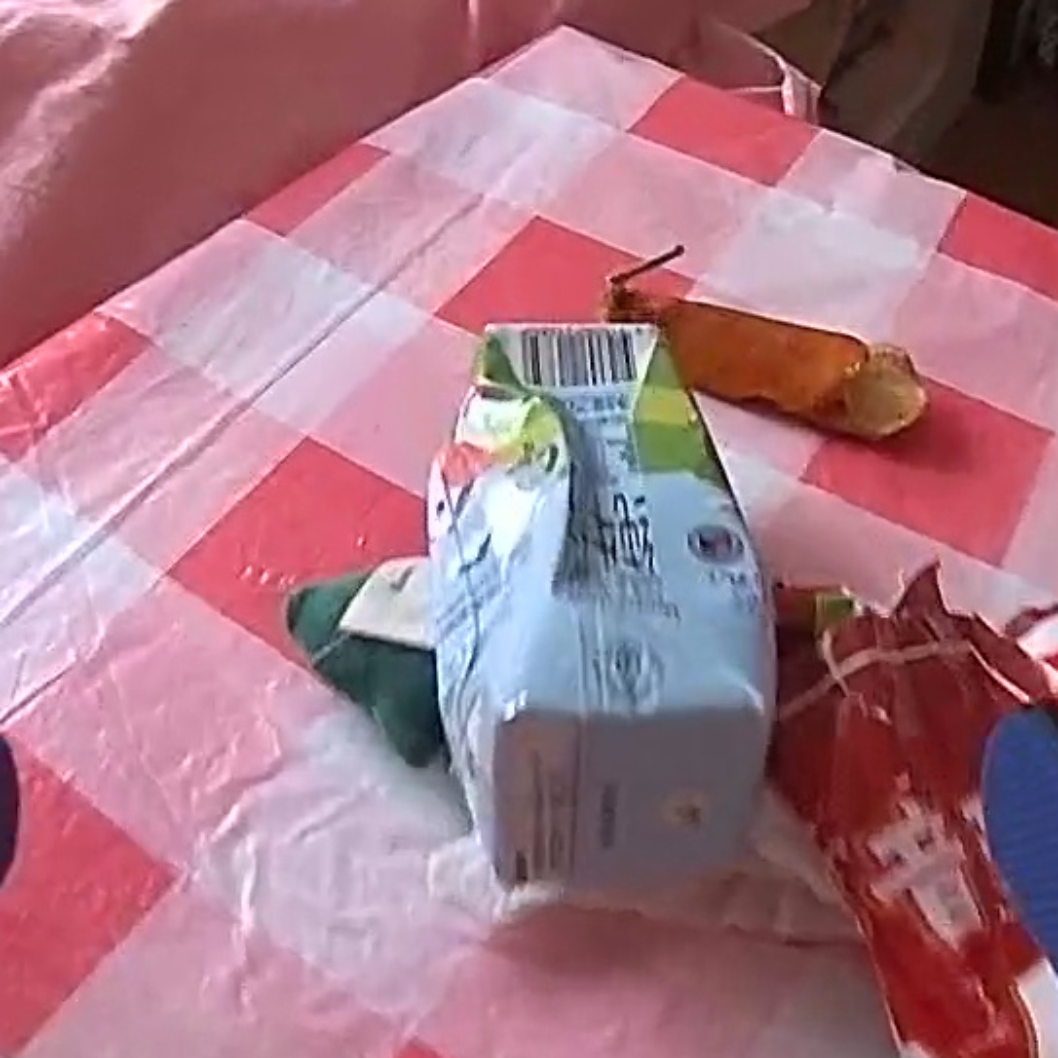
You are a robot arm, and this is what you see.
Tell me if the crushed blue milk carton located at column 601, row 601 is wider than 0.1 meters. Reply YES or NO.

NO.

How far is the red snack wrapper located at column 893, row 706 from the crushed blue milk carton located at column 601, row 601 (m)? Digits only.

0.062

